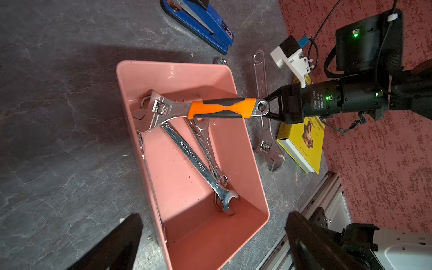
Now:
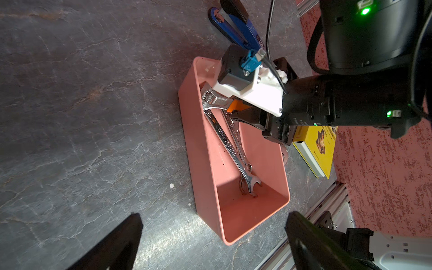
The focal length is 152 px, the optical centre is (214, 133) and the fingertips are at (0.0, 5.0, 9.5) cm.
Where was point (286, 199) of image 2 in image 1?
[265, 215]
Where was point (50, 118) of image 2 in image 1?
out of view
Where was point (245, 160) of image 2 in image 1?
[219, 173]
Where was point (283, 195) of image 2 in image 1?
[262, 211]
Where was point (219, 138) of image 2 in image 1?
[182, 152]
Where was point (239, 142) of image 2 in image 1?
[210, 153]
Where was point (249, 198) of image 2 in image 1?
[226, 217]
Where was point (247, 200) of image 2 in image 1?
[224, 219]
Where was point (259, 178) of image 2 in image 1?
[236, 191]
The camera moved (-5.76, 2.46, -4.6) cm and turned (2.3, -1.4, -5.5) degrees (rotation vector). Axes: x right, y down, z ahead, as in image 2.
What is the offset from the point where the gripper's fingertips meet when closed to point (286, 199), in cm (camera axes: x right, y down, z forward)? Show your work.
In image 1: (265, 215)
Lens distortion: small
Without the rotation = (265, 215) rotated by (-2.3, 1.4, 5.5) degrees = (262, 229)
Parallax in y = 229 - 199 = 30 px
Pixels from centre = 229 - 133 = 96 px
Depth = (focal length × move down - pixels from centre × move ahead) / parallax = (152 × 2.46 - 96 × (-4.6)) / 30 = (373.92 - (-441.6)) / 30 = 815.52 / 30 = 27.2 cm
Right of the camera ≈ 12.9 cm
Down from the camera ≈ 11.1 cm
From the fingertips = (right, down, depth) - fingertips = (12.9, 11.1, 27.2) - (0.0, 5.0, 9.5) = (12.9, 6.1, 17.7) cm
Would closing now pinch that exact spot? no
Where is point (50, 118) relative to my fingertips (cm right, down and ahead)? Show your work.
In image 1: out of view, so can't triangulate
Depth ≈ 17.6 cm
Right of the camera = (x - centre x) × depth / focal length = (50 - 214) × 17.6 / 152 = -19.0 cm
Down from the camera = (y - centre y) × depth / focal length = (118 - 133) × 17.6 / 152 = -1.7 cm
From the fingertips = (right, down, depth) - fingertips = (-19.0, -1.7, 17.6) - (0.0, 5.0, 9.5) = (-19.0, -6.7, 8.1) cm
Would closing now pinch that exact spot? no
